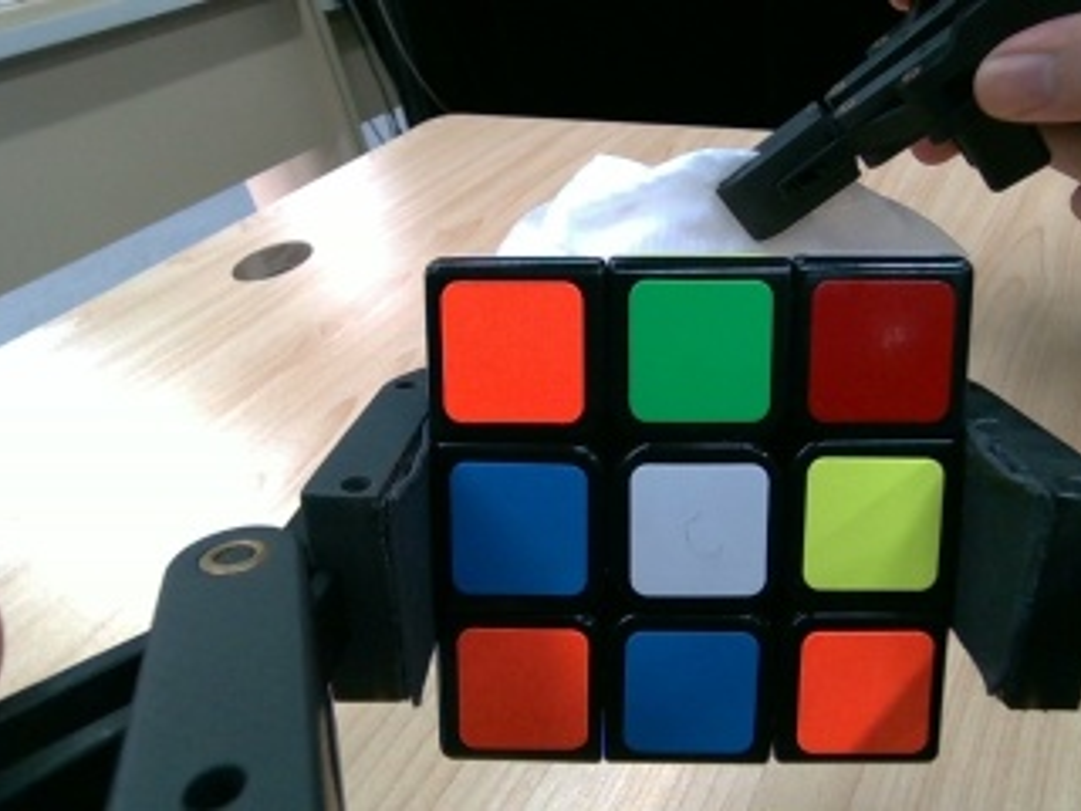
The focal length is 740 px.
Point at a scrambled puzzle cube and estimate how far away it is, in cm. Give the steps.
Position in the image: (697, 420)
Edges: (434, 506), (957, 506)
Span in pixels = 957 - 434 = 523 px
Real span ≈ 5.8 cm
Distance = focal length * real span / span in pixels = 740 * 5.8 / 523 = 8.2 cm
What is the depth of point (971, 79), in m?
0.202
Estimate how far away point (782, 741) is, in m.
0.085
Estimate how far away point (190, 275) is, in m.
0.446
